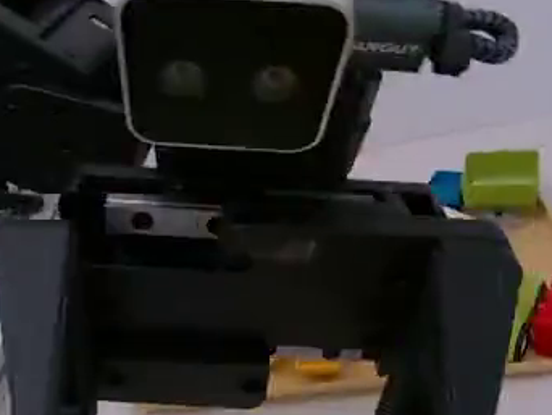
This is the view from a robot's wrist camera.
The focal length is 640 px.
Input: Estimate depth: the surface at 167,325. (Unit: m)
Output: 0.173 meters
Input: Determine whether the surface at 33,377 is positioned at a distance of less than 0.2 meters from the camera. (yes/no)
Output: yes
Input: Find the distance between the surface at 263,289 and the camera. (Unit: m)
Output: 0.164 meters
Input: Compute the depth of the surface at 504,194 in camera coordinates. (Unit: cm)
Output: 60.5 centimeters
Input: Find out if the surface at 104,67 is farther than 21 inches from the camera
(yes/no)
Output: no
